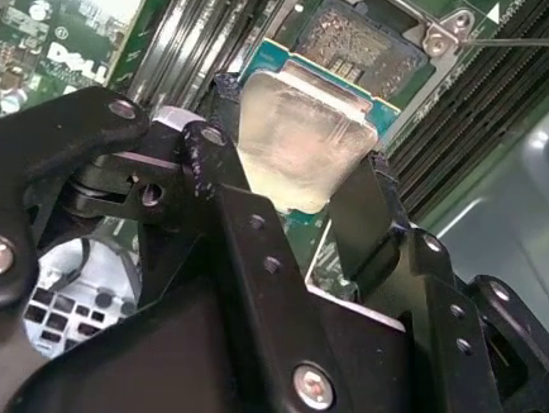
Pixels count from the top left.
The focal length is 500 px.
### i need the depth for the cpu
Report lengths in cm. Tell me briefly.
Roughly 14.6 cm from the viewpoint.

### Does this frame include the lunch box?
no

